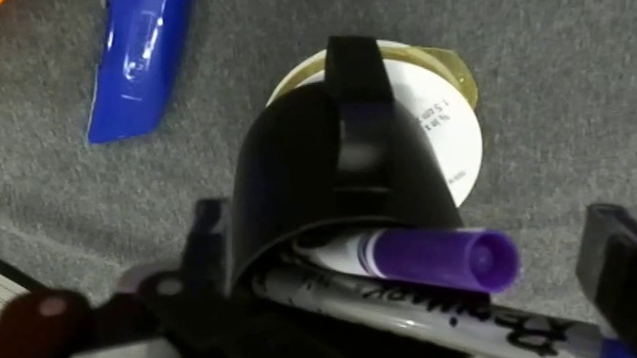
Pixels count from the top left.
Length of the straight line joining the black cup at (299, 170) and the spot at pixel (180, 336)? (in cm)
10.7
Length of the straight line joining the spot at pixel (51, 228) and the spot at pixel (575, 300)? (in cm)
29.3
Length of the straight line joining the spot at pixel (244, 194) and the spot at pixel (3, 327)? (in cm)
12.2
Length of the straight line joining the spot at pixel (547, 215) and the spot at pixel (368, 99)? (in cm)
19.4
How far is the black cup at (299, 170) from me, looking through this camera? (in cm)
20.4
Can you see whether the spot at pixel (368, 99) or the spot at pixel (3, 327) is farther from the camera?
spot at pixel (368, 99)
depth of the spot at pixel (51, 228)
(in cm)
33.4
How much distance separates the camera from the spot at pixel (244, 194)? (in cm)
22.0
